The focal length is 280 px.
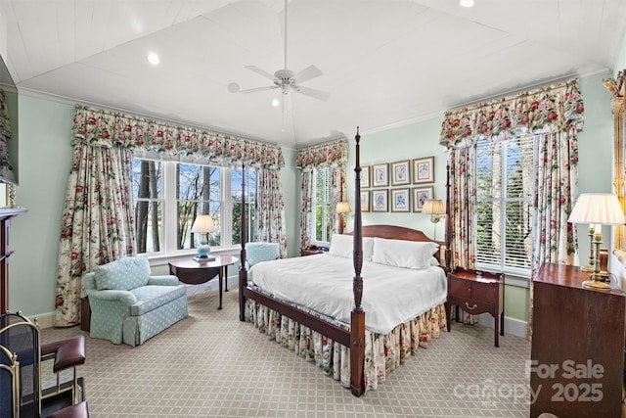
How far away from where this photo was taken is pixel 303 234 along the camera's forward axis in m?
6.08

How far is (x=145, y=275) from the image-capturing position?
3.75 metres

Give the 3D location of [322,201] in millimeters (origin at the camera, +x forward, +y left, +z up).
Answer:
(5996, -198, 167)

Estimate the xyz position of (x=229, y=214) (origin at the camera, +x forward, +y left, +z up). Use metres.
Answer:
(5.43, 1.61, -0.11)

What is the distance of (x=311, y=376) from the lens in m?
2.56

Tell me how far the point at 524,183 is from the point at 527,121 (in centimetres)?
74

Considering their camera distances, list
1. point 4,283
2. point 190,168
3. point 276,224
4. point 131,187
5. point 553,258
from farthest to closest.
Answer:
point 276,224 > point 190,168 > point 131,187 > point 553,258 > point 4,283

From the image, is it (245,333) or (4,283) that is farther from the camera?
(245,333)

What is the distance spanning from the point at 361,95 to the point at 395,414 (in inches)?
150

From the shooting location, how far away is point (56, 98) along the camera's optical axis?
11.7 feet

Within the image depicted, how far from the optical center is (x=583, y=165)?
2.98m

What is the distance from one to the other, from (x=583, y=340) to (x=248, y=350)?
2.79m

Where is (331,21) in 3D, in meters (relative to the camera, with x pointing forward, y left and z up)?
(2.87, -0.18, 1.91)

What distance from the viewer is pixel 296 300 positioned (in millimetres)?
2916

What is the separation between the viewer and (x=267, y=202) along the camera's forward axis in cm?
576

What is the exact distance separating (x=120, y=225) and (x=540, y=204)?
5.32 m

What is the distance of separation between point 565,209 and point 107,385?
4.74 metres

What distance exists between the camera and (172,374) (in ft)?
8.41

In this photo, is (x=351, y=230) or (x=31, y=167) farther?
(x=351, y=230)

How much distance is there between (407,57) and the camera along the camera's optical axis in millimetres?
3266

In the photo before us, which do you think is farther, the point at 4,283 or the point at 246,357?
the point at 246,357

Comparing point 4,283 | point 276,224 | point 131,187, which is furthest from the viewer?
point 276,224

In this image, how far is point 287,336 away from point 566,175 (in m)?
3.48
